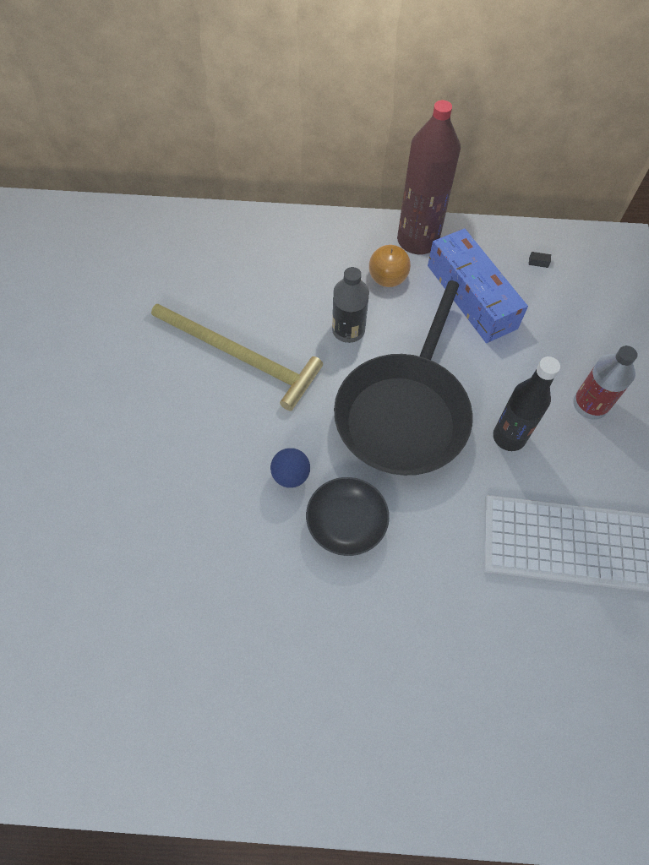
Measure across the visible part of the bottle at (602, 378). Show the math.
Real span ~ 6.1 cm
Edge pixels: (592, 370), (622, 393)
Apparent span = sqrt((622 - 592)**2 + (393 - 370)**2) = 38 px
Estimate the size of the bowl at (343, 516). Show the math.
Real span ~ 13.5 cm
Edge pixels: (306, 516), (389, 516)
Apparent span = 389 - 306 = 83 px
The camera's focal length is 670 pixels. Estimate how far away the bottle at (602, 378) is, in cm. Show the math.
Depth = focal length * real span / apparent span = 670 * 6.1 / 38 = 107.6 cm
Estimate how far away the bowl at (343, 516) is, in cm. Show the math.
Depth = focal length * real span / apparent span = 670 * 13.5 / 83 = 109.0 cm
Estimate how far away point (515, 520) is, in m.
1.107
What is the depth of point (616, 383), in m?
1.110
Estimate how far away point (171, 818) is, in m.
0.923
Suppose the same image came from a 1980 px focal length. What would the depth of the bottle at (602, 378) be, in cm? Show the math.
Depth = focal length * real span / apparent span = 1980 * 6.1 / 38 = 317.8 cm
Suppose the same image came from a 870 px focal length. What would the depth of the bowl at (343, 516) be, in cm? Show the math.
Depth = focal length * real span / apparent span = 870 * 13.5 / 83 = 141.5 cm
